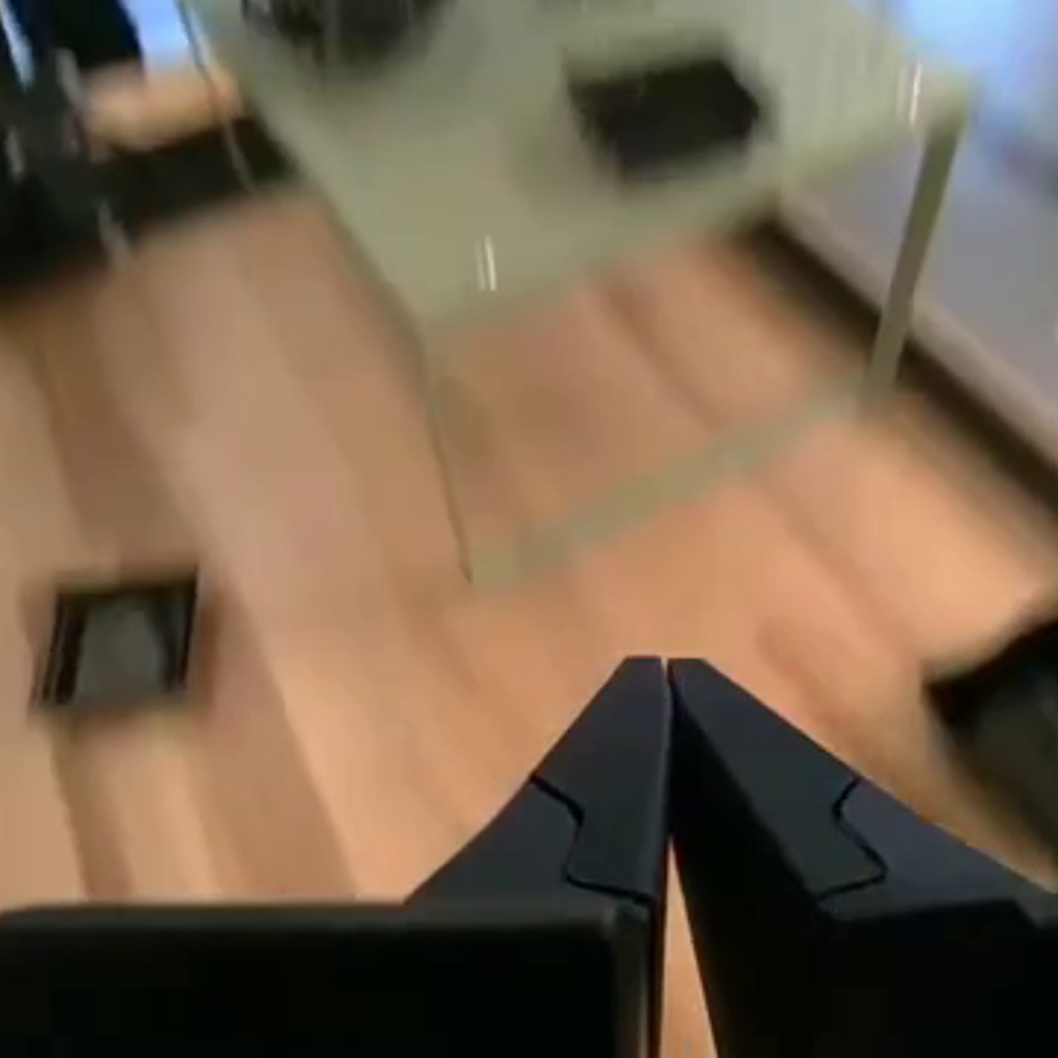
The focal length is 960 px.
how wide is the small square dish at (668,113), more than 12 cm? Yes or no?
no
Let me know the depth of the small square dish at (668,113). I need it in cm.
about 31.2 cm
